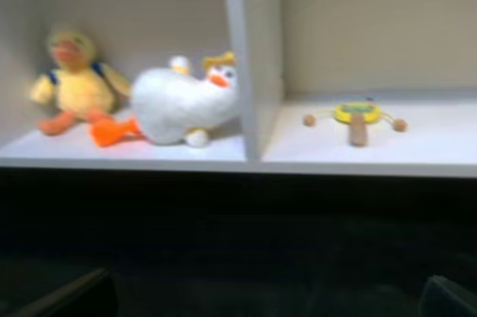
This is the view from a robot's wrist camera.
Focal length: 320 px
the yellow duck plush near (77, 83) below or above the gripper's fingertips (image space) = above
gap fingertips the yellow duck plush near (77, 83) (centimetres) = 40.9
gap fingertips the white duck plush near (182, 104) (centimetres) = 24.6
